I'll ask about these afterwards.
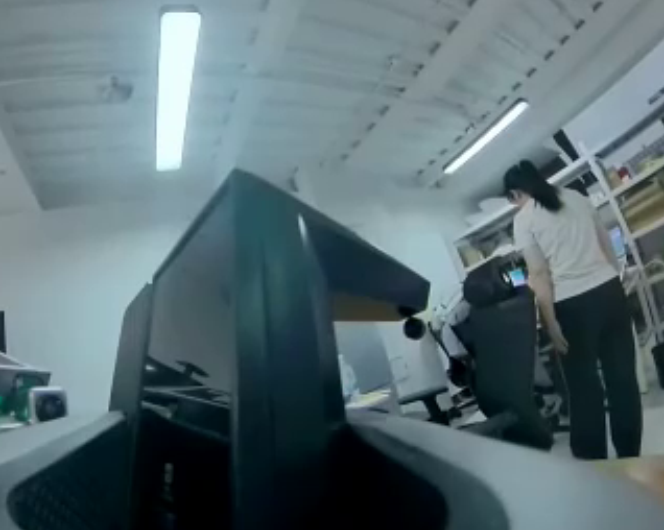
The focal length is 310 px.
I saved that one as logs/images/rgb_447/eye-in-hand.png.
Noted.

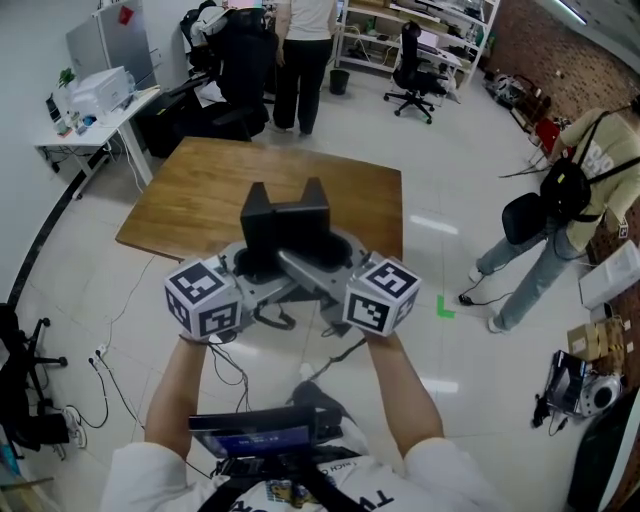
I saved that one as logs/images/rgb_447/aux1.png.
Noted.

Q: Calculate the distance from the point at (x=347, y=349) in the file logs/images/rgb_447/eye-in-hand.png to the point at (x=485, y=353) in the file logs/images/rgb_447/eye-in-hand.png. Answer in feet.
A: 3.7 feet or so.
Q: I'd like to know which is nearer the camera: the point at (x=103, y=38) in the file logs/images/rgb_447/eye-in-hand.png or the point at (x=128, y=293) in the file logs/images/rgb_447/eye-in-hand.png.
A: The point at (x=103, y=38) in the file logs/images/rgb_447/eye-in-hand.png is in front.
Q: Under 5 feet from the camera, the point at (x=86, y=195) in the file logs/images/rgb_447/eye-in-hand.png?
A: no
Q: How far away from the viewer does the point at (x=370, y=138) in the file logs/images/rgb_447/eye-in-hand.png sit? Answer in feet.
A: Maybe 10.6 feet.
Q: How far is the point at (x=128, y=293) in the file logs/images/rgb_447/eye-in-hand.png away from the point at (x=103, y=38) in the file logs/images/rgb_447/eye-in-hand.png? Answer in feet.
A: About 6.2 feet.
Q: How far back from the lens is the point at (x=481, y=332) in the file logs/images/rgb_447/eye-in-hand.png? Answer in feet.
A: Roughly 4.7 feet.
